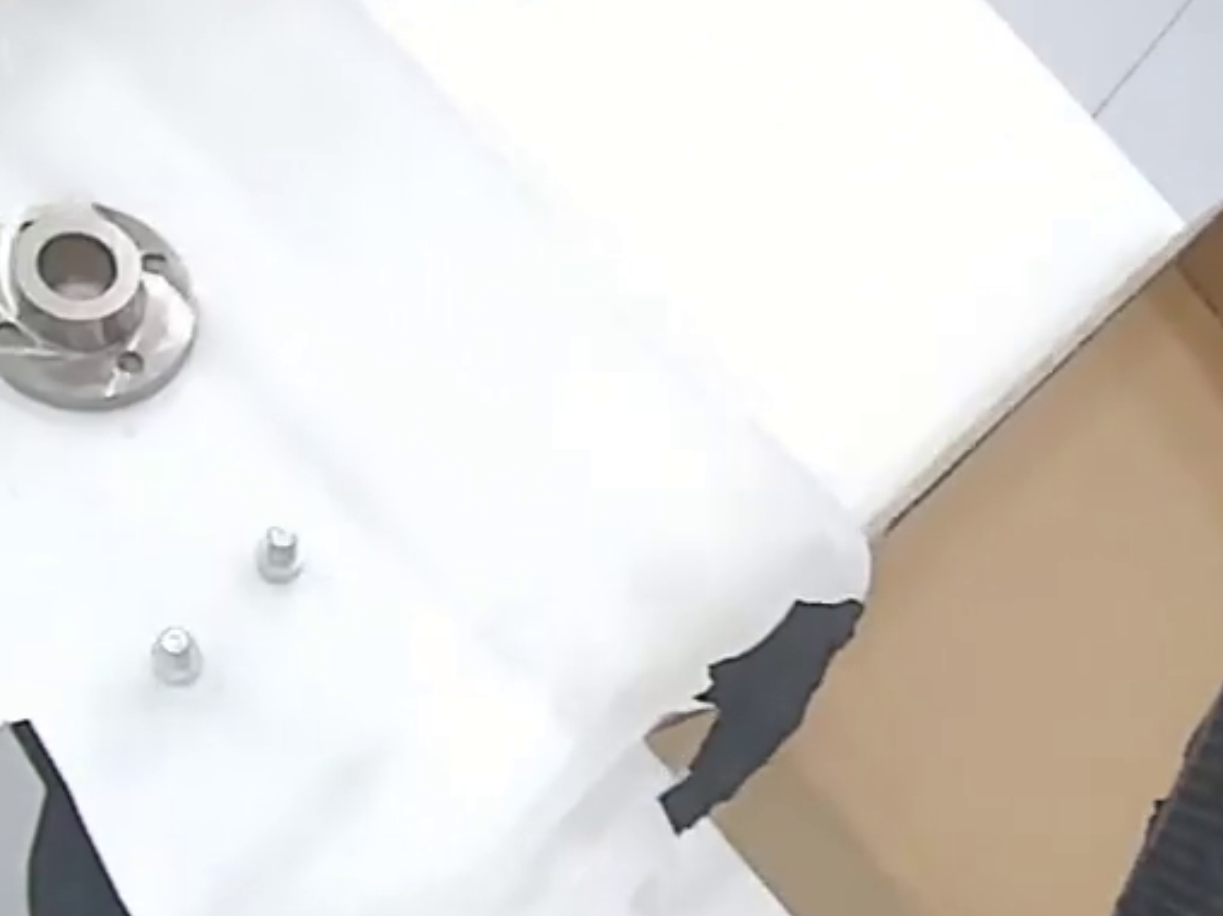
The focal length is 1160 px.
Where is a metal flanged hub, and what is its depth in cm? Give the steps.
Location: (70, 299)
Endpoints: (43, 208), (113, 407)
Size in the image = √((113 − 43)² + (407 − 208)²) = 211 px
Actual size ≈ 5.5 cm
Depth = focal length × actual size ÷ size in the image = 1160 × 5.5 ÷ 211 = 30.2 cm
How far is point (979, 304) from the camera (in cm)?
43.3
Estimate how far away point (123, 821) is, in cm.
28.8
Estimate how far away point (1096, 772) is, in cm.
39.6
